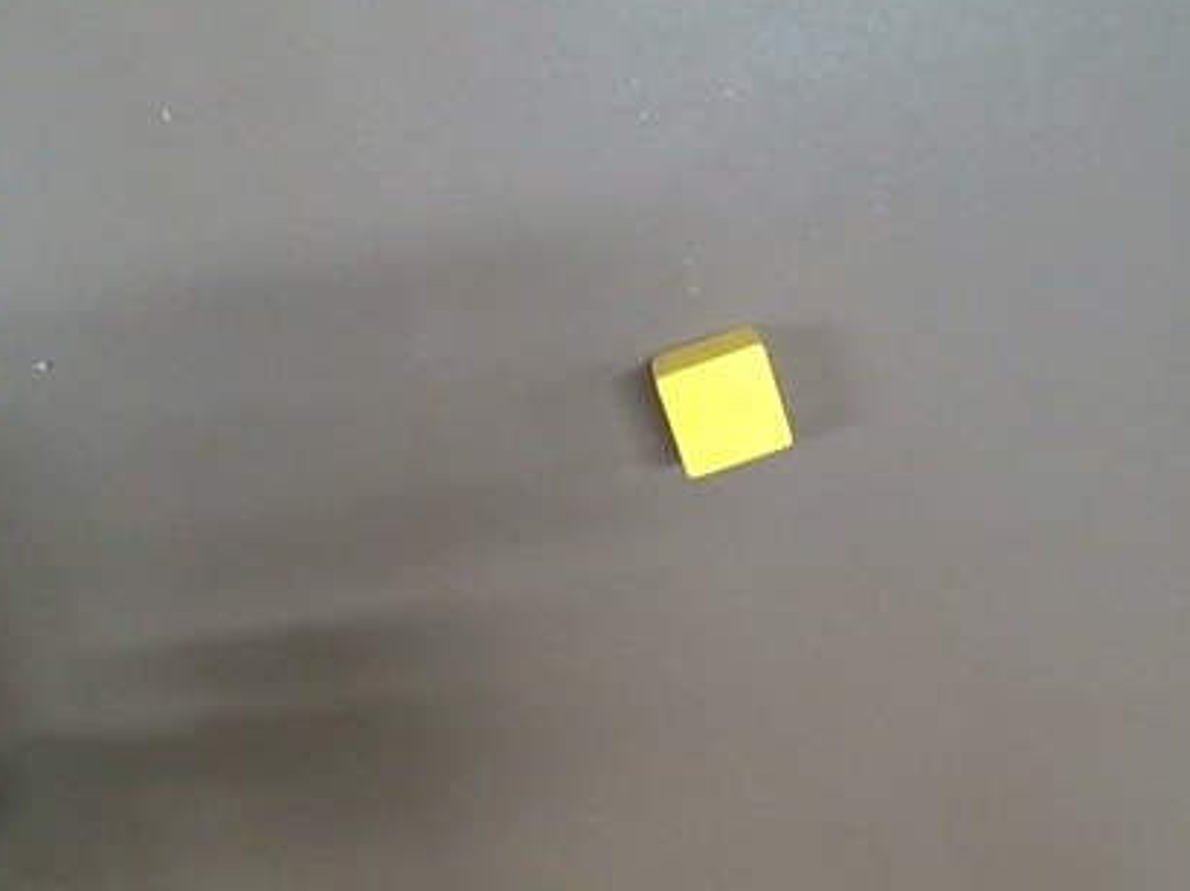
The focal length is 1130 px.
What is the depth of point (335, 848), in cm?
62.8
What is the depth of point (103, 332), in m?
0.529
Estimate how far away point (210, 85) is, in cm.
49.2
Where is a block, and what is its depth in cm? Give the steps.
Position in the image: (718, 390)
Opposite edges: (668, 419), (775, 383)
Size in the image = √((775 - 668)² + (419 - 383)²) = 113 px
Real size ≈ 5.0 cm
Distance = focal length × real size / size in the image = 1130 × 5.0 / 113 = 50.0 cm
